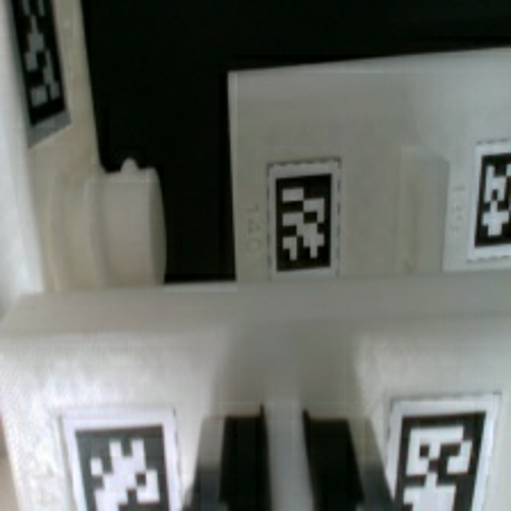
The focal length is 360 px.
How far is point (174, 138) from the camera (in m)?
0.130
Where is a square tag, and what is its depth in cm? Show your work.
Location: (304, 197)
Endpoints: (270, 219), (338, 219)
Size in pixels = 338 − 270 = 68 px
Actual size ≈ 2.4 cm
Depth = focal length × actual size / size in pixels = 360 × 2.4 / 68 = 12.7 cm
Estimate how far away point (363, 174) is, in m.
0.126
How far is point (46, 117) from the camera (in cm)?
9.5
